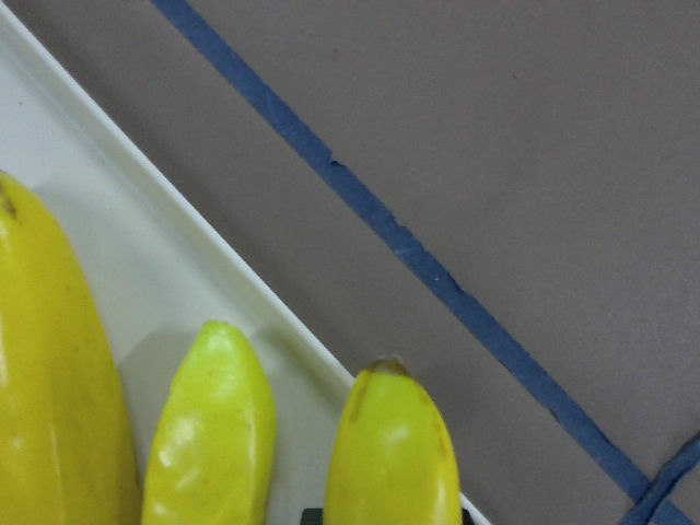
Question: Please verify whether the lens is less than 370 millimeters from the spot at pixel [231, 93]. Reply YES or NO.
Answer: YES.

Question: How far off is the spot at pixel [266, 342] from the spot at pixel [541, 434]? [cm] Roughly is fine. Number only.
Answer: 10

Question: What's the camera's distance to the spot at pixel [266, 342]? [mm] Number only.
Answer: 165

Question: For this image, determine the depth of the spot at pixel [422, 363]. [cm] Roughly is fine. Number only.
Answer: 17

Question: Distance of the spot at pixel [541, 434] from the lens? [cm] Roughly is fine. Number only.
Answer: 18

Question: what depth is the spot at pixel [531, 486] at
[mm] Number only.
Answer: 172

